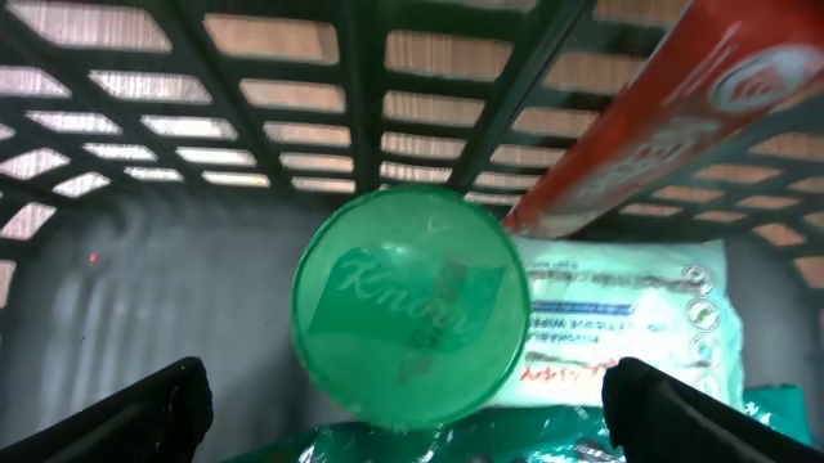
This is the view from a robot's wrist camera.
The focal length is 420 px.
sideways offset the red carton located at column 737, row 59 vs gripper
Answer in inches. Right 2.1 in
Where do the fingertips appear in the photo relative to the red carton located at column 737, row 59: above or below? Below
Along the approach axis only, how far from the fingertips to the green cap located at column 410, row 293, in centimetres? 2.2 cm
